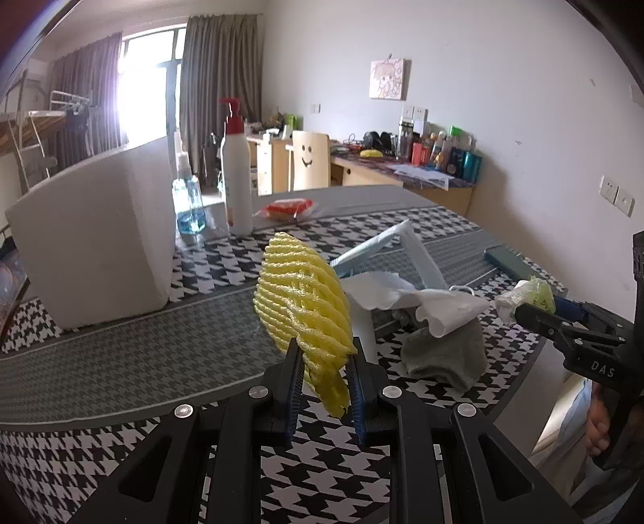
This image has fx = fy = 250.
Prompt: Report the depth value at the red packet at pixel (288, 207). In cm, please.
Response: Looks like 38.0 cm.

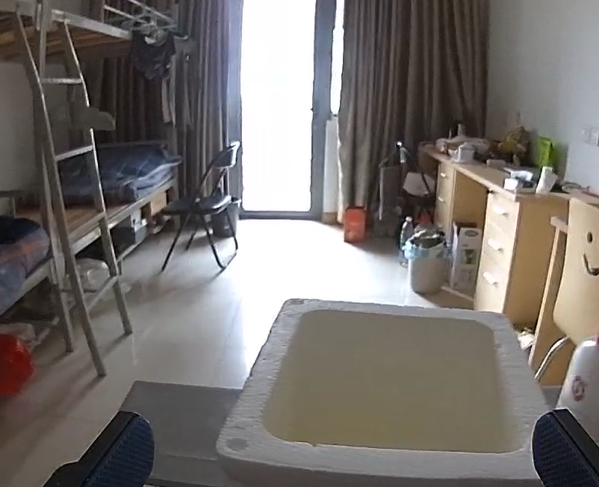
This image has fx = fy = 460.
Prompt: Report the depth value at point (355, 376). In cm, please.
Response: Looks like 33.6 cm.

